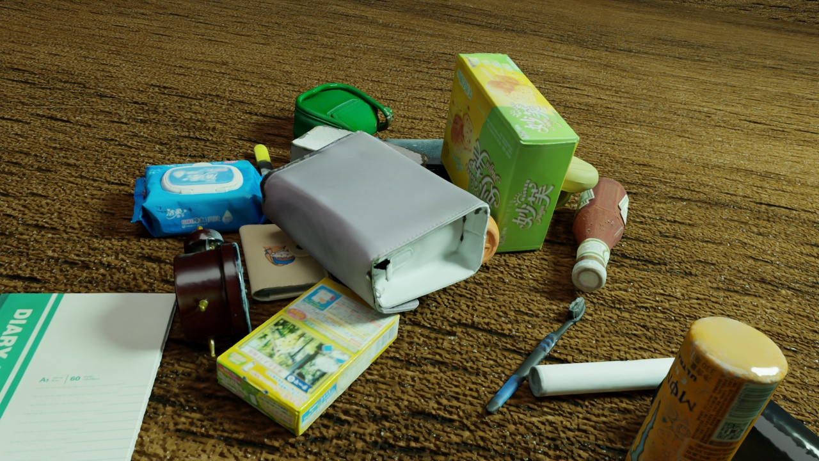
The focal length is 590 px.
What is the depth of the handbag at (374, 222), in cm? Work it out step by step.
Opposite edges: (305, 155), (461, 280)
True size ≈ 19.9 cm
Apparent size = √((461 - 305)² + (280 - 155)²) = 200 px
Depth = focal length · true size / apparent size = 590 · 19.9 / 200 = 58.7 cm
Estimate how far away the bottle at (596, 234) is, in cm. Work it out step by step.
Opposite edges: (610, 178), (583, 291)
True size ≈ 13.6 cm
Apparent size = √((610 - 583)² + (291 - 178)²) = 116 px
Depth = focal length · true size / apparent size = 590 · 13.6 / 116 = 69.2 cm
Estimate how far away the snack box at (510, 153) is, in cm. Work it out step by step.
Opposite edges: (504, 54), (504, 252)
True size ≈ 23.8 cm
Apparent size = 252 - 54 = 198 px
Depth = focal length · true size / apparent size = 590 · 23.8 / 198 = 70.9 cm
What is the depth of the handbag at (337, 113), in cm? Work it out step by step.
Opposite edges: (294, 114), (392, 110)
True size ≈ 14.4 cm
Apparent size = √((392 - 294)² + (114 - 110)²) = 98 px
Depth = focal length · true size / apparent size = 590 · 14.4 / 98 = 86.7 cm
